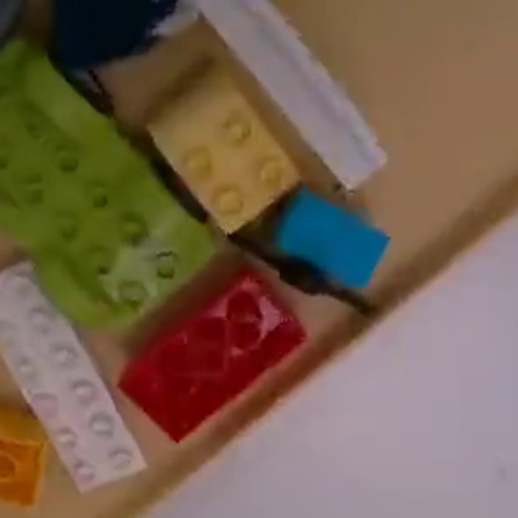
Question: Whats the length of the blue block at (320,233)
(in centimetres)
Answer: Estimated 3.5 cm.

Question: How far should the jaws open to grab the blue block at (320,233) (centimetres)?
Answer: Approximately 2.0 cm.

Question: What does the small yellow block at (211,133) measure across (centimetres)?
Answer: I'd say 3.2 cm.

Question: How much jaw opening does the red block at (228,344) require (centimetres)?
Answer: It's about 3.4 cm across.

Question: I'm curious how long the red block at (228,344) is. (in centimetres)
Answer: I'd guess 6.4 cm.

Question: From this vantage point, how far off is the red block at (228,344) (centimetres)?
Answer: Looks like 25.2 cm.

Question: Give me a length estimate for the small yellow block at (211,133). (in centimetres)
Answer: around 4.7 cm

